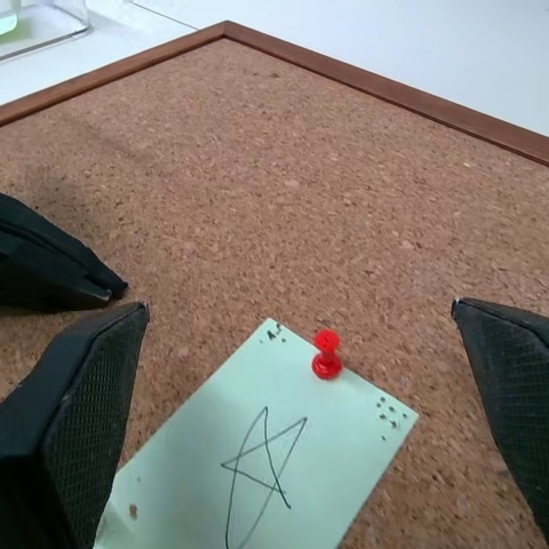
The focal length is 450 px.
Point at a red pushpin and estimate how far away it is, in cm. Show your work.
Position in the image: (327, 353)
Endpoints: (327, 328), (327, 379)
Apparent span = 379 − 328 = 51 px
Physical span ≈ 1.4 cm
Distance from the camera = focal length × physical span / apparent span = 450 × 1.4 / 51 = 12.4 cm
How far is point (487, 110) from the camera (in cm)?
23.4
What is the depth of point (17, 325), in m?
0.140
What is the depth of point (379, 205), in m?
0.171
